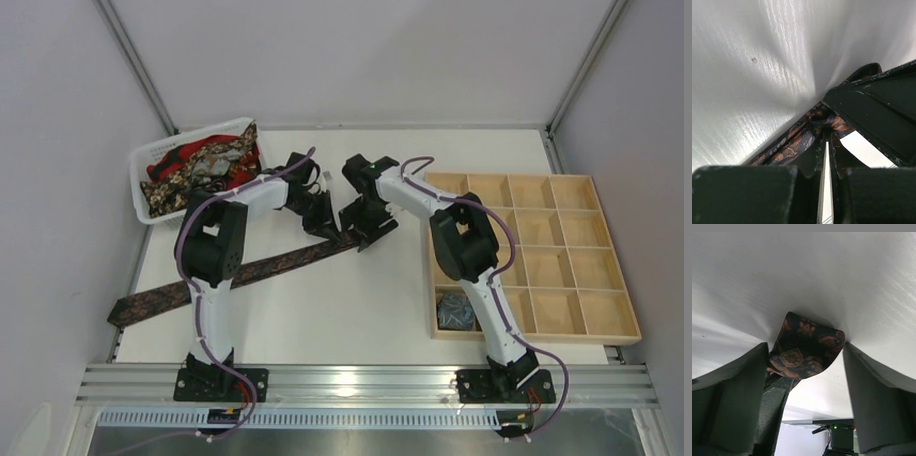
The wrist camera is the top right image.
[request] Quick one: lateral offset from the jaws to the fabric at pixel (787, 148)? Tell me briefly.
[reply] 3.0cm left to line up with the fabric at pixel (787, 148).
